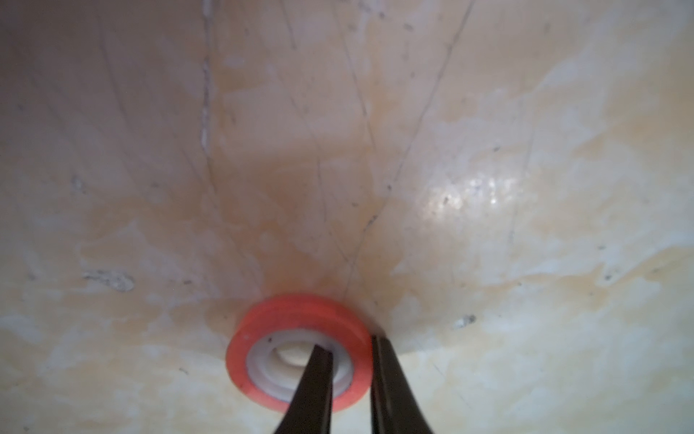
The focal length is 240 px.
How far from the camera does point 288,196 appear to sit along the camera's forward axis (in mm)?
70

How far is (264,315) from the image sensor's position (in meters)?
0.082

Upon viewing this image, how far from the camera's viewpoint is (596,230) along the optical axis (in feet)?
0.242

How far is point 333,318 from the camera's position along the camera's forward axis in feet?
0.265

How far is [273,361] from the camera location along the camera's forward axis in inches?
3.73

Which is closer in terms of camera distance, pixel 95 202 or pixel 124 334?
pixel 95 202

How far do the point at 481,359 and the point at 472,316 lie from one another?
2.4cm

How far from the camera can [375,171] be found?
6.7 centimetres

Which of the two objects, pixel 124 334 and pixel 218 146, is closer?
pixel 218 146

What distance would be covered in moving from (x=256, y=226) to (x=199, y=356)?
0.211 feet

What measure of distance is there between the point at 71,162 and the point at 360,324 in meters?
0.097

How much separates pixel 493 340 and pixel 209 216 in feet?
0.358

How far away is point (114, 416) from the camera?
0.116 metres

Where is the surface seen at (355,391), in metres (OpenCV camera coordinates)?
(0.002, 0.045, 0.067)

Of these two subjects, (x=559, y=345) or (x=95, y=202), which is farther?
(x=559, y=345)

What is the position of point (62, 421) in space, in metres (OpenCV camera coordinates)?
(-0.140, 0.095, 0.118)

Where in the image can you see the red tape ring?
[296,308]

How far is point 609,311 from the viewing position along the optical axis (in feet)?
0.286
